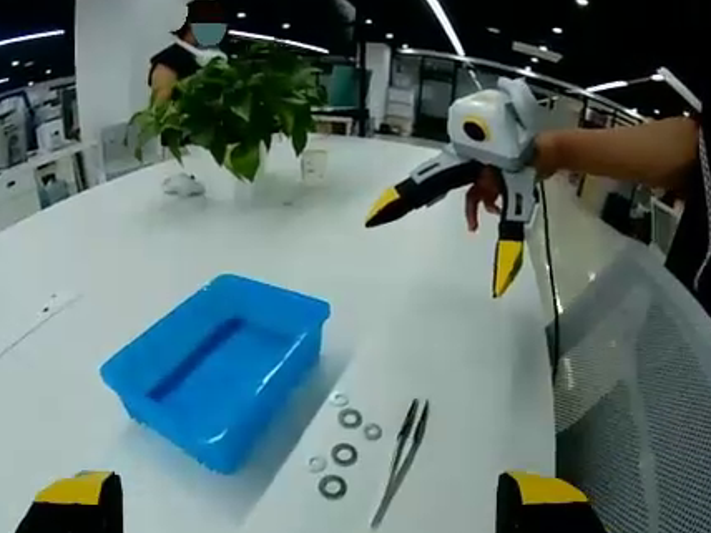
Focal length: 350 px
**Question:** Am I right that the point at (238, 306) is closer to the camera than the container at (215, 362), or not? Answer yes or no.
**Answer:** no

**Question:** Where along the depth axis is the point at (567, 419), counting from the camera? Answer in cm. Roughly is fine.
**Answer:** The depth is 34 centimetres.

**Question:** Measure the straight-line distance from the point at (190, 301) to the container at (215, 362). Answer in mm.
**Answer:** I'd say 60 millimetres.

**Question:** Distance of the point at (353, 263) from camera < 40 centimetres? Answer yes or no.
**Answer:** no

